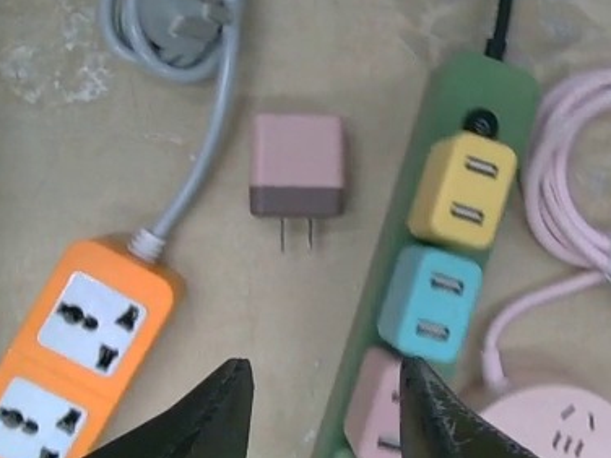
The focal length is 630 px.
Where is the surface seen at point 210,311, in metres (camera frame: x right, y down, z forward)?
(-0.044, 0.039, 0.300)

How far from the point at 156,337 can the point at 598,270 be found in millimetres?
209

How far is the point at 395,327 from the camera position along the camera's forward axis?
0.763 feet

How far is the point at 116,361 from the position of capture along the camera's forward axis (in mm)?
266

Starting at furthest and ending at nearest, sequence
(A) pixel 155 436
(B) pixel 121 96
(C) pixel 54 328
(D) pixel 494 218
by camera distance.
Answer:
(B) pixel 121 96 > (C) pixel 54 328 > (D) pixel 494 218 > (A) pixel 155 436

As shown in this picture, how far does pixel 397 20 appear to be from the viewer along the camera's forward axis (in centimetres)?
30.4

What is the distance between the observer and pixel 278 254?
0.302 metres

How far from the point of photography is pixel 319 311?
304 millimetres

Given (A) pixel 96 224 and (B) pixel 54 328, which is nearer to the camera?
(B) pixel 54 328

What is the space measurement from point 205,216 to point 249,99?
0.058 meters

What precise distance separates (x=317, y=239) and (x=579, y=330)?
0.144m

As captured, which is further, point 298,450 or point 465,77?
point 298,450

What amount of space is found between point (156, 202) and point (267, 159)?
0.059 meters

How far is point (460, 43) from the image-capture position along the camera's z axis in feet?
1.006

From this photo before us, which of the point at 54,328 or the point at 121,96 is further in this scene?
the point at 121,96

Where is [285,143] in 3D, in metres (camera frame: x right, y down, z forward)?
(-0.008, -0.036, 0.275)

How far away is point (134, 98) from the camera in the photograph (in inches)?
11.64

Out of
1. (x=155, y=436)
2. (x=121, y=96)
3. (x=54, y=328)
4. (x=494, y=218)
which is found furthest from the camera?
(x=121, y=96)

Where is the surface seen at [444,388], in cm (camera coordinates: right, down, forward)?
(2.6, 3.0, 11.7)

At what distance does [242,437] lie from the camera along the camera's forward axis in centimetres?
13.3

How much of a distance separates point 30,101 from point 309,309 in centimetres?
15.6

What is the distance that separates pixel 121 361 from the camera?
0.874ft

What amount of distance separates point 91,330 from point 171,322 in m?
0.042
